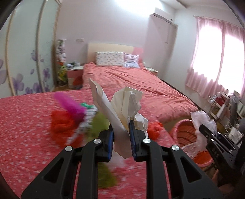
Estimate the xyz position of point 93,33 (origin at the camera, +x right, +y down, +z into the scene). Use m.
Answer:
(-0.683, -1.608, 1.806)

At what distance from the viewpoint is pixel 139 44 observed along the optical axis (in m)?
2.30

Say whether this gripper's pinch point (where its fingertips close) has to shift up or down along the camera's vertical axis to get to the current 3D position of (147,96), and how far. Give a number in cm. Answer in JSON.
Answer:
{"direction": "up", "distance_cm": 7.2}

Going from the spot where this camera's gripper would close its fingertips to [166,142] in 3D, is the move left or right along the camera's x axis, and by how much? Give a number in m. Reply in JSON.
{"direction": "right", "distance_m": 0.148}

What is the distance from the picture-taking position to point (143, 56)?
2546 millimetres

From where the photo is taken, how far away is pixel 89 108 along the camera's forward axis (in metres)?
0.27

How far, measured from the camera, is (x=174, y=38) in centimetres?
230.9

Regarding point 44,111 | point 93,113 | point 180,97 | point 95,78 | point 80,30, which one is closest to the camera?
point 93,113

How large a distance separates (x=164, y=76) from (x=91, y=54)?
2509mm

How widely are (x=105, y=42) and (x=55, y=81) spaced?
165.6 centimetres

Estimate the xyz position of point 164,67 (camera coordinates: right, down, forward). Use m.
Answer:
(1.503, -1.137, 2.967)

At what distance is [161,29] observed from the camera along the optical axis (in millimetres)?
2173

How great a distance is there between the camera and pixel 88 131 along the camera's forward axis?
0.20 metres

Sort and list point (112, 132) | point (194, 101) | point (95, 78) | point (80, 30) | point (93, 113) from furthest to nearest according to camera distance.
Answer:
point (194, 101)
point (80, 30)
point (95, 78)
point (93, 113)
point (112, 132)

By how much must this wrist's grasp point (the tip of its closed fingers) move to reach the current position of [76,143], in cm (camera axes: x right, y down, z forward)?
(-10.9, 7.0, 6.1)

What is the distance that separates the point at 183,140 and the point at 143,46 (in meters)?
2.64

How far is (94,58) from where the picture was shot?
2.05 meters

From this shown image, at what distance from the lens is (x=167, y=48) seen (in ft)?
8.54

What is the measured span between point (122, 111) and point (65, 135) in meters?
0.19

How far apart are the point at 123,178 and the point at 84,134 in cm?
14.3

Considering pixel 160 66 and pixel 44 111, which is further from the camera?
pixel 160 66

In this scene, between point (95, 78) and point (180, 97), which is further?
point (95, 78)

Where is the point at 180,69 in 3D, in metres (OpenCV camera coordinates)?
(1.793, -0.933, 2.419)

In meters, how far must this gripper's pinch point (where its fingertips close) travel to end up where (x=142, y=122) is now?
0.03

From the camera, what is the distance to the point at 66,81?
2021 mm

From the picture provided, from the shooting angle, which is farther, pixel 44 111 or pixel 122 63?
pixel 122 63

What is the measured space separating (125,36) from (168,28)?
1.60 meters
